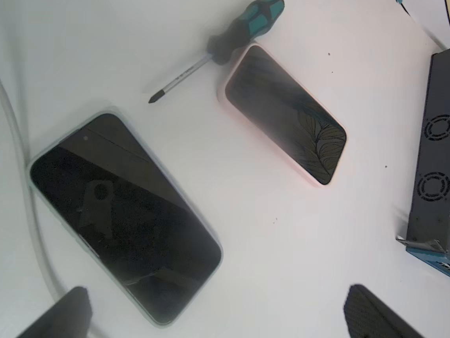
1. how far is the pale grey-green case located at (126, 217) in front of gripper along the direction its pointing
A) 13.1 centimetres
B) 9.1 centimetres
B) 9.1 centimetres
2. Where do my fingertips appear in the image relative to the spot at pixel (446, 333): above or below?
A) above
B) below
A) above
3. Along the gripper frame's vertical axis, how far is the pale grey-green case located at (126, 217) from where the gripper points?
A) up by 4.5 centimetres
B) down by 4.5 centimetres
B) down by 4.5 centimetres
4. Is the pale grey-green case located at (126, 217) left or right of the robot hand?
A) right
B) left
B) left
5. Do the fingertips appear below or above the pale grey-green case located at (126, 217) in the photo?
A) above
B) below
B) below
